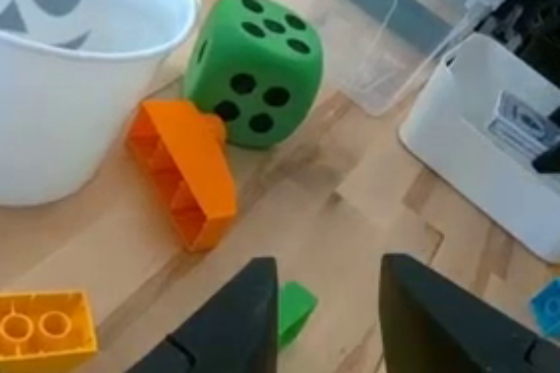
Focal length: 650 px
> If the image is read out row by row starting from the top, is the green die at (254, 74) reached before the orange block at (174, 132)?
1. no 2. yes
2
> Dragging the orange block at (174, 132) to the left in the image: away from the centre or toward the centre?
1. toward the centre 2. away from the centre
2
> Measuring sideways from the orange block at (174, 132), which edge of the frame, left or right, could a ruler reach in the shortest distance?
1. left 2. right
1
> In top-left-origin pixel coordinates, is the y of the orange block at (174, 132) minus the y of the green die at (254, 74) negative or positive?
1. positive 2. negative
1
